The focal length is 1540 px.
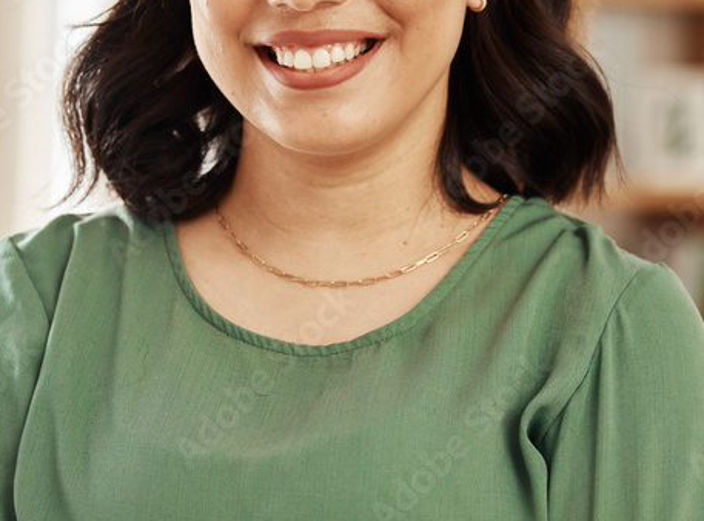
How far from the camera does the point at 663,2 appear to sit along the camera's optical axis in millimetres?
3700

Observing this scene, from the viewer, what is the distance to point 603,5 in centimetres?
378

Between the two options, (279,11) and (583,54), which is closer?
(279,11)

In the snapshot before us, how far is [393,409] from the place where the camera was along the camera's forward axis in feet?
4.16

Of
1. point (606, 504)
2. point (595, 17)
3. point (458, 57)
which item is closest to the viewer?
point (606, 504)

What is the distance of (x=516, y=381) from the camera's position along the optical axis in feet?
4.21

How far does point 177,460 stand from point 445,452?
0.22 m

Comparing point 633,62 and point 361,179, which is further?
point 633,62

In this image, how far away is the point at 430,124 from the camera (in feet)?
4.58

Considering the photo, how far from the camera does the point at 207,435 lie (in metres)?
1.28

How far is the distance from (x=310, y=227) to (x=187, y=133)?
0.17 m

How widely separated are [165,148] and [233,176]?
71mm

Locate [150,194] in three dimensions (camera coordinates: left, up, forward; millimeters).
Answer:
(190, 62, 1445)

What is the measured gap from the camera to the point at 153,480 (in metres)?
1.26

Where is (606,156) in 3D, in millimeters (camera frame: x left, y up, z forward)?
(-246, 101, 1491)

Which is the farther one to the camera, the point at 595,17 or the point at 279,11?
the point at 595,17

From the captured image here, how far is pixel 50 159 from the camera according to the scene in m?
3.67

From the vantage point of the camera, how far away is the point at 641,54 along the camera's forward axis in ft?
13.0

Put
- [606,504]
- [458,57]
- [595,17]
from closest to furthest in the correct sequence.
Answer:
[606,504]
[458,57]
[595,17]

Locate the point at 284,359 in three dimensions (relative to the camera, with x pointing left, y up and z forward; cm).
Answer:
(6, -8, 132)

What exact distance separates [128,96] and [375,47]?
30 cm

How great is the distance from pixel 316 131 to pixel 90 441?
32 centimetres

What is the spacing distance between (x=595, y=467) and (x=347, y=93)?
0.36m
